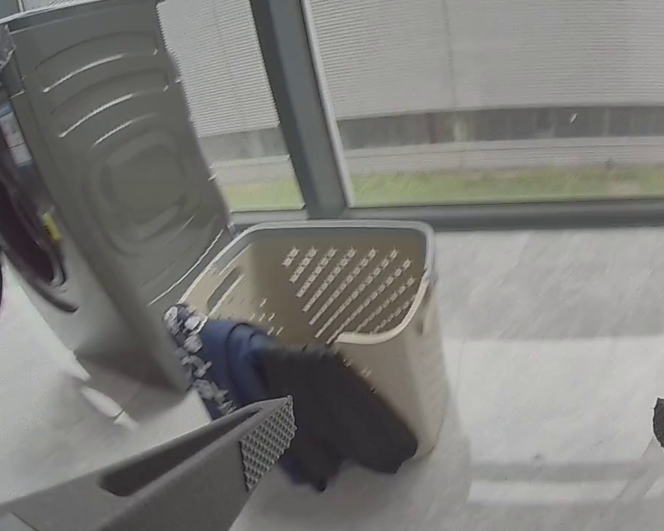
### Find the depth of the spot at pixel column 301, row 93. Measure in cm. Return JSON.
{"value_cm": 108.8}

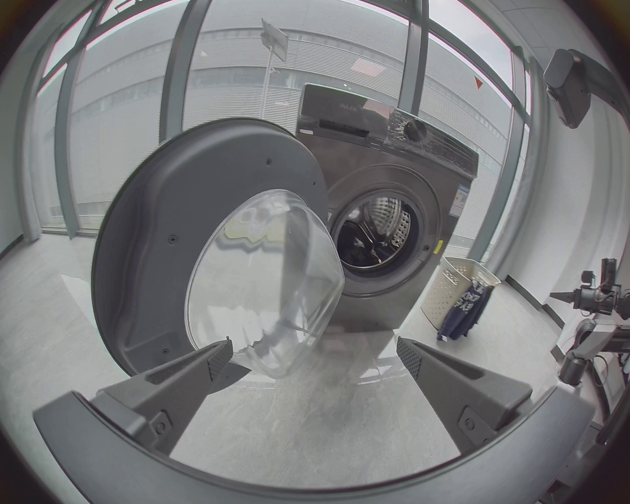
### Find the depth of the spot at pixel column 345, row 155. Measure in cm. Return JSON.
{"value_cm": 38.9}

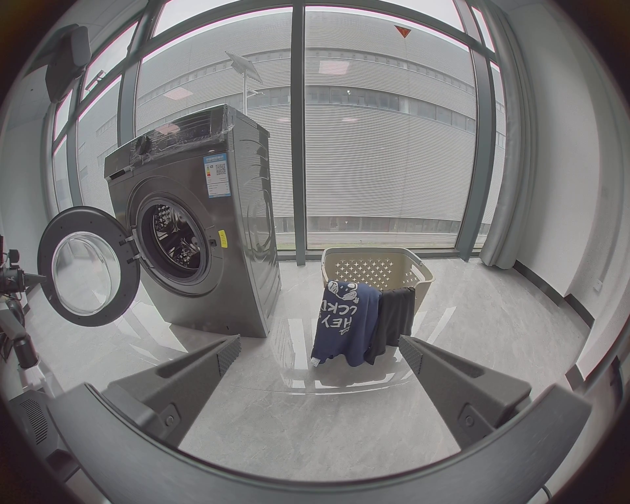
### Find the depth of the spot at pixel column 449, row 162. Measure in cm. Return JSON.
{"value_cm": 104.0}

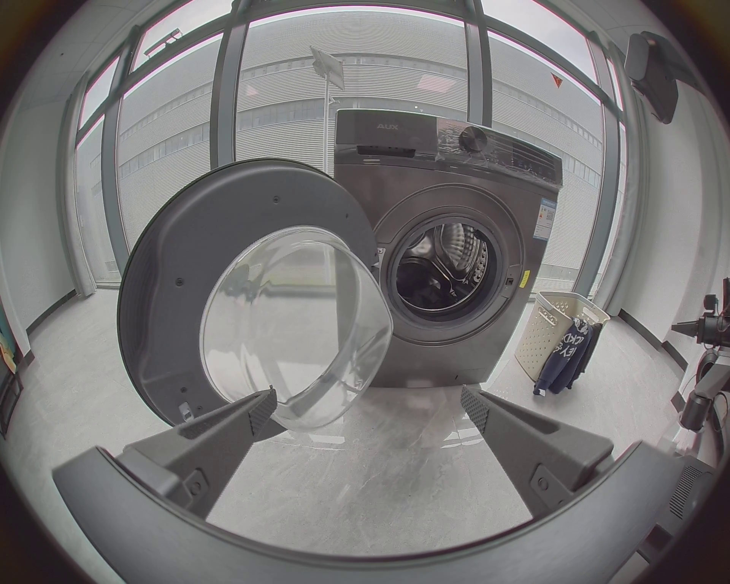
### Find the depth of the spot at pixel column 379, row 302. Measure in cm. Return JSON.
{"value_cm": 33.3}

